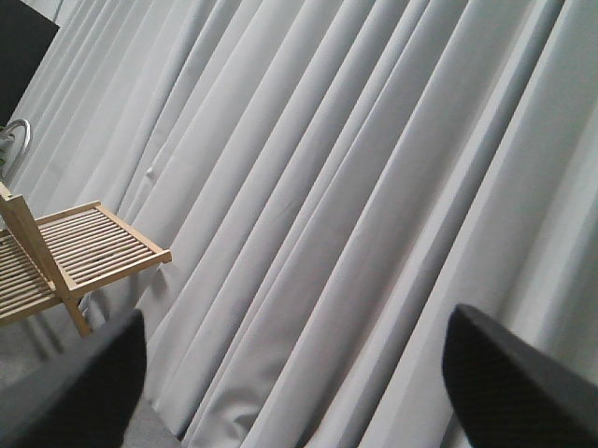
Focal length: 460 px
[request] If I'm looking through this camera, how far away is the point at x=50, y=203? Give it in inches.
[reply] 61.3 in
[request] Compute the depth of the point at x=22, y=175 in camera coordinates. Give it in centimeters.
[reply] 178.4 cm
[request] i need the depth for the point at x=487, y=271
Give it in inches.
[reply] 24.5 in
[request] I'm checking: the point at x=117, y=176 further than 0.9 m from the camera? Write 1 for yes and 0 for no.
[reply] 1
